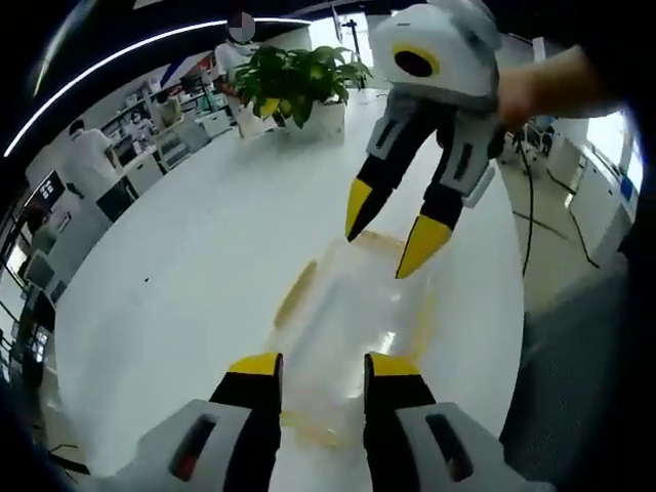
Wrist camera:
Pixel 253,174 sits 50 cm from the camera.
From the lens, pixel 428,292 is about 24 cm away.
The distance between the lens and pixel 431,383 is 17 cm.
